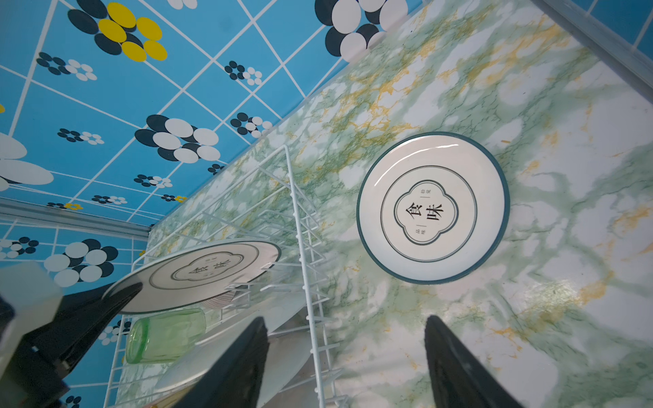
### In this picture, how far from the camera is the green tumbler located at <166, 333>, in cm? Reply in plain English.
The depth is 38.2 centimetres.

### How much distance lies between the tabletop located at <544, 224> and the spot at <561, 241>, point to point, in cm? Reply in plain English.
About 1.8 centimetres apart.

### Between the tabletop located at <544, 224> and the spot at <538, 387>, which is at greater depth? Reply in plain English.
I think the tabletop located at <544, 224>.

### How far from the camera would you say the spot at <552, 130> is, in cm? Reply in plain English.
The depth is 24.4 centimetres.

